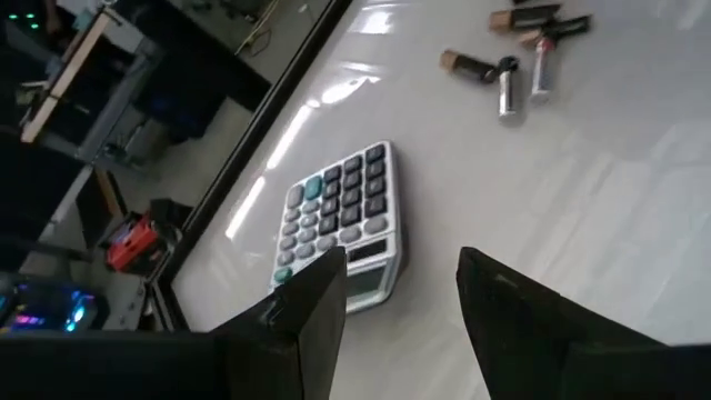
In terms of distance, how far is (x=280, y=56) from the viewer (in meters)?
2.37

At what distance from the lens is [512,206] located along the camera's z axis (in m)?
0.22

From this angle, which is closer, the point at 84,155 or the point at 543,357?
the point at 543,357

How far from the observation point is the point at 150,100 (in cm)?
254.3

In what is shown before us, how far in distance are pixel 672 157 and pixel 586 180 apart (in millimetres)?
38

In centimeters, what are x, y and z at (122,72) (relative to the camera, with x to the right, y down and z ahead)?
(-193.6, -107.7, 292.3)

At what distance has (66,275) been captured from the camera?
307.0 cm

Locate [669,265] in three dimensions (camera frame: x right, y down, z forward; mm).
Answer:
(143, 28, 163)

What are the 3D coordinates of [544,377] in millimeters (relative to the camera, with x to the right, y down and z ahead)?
(32, 30, 61)

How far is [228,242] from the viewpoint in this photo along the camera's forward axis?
39.1 centimetres

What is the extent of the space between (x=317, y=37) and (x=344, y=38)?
0.141ft

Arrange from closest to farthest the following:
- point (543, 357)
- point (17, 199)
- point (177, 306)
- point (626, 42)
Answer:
point (543, 357), point (626, 42), point (177, 306), point (17, 199)

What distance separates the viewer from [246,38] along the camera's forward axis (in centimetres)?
286.9

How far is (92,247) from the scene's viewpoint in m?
3.10

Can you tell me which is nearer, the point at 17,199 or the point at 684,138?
the point at 684,138

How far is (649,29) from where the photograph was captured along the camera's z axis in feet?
0.68

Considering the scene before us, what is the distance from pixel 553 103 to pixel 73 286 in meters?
3.26

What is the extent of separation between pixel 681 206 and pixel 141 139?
11.884ft

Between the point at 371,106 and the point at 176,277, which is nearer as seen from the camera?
the point at 371,106

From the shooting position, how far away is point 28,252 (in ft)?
9.90

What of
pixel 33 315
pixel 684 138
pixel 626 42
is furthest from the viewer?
pixel 33 315

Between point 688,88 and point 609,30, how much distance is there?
0.203ft

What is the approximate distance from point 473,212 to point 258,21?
3129mm
